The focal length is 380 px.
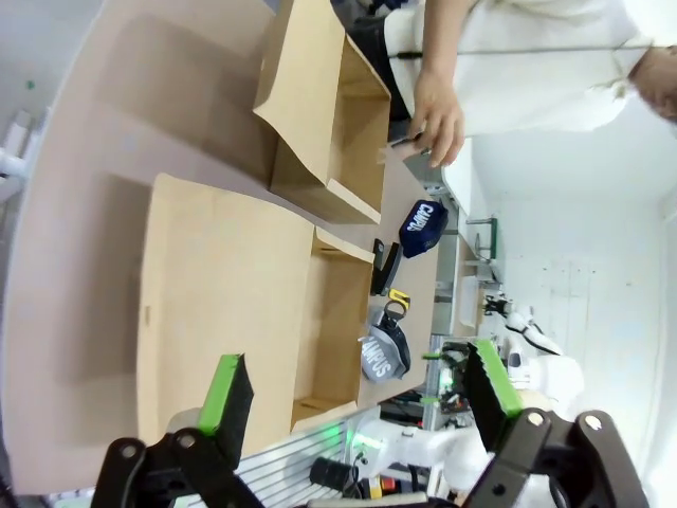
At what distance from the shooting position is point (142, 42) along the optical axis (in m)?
0.299

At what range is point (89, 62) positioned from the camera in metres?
0.254

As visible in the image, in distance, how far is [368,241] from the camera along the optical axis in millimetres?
765

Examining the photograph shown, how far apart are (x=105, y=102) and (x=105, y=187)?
0.256 feet

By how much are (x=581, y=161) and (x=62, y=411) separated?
3.498 meters

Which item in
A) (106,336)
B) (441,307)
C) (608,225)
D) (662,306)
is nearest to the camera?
(106,336)

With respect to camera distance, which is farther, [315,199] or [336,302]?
[336,302]

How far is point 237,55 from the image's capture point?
1.363ft

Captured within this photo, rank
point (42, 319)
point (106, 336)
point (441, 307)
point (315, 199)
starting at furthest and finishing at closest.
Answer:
1. point (441, 307)
2. point (315, 199)
3. point (106, 336)
4. point (42, 319)

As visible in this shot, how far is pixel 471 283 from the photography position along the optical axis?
7.791 ft

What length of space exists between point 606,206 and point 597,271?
64.0 cm

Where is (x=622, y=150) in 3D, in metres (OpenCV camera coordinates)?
(2.273, -0.870, 2.386)

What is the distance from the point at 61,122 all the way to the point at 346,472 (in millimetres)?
930

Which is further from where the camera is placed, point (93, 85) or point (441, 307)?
point (441, 307)

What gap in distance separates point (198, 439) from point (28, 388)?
25.7cm

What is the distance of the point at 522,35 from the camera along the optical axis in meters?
0.605

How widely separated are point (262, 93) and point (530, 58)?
2.049 feet

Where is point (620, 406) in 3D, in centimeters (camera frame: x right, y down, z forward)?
(241.2, 125.9, 247.4)

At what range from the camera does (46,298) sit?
24.3cm

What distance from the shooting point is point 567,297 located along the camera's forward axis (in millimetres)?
3012

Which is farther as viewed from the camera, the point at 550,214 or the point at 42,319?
the point at 550,214

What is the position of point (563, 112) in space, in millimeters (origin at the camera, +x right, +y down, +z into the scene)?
(490, -319, 693)

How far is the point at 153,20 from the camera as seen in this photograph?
30.4cm
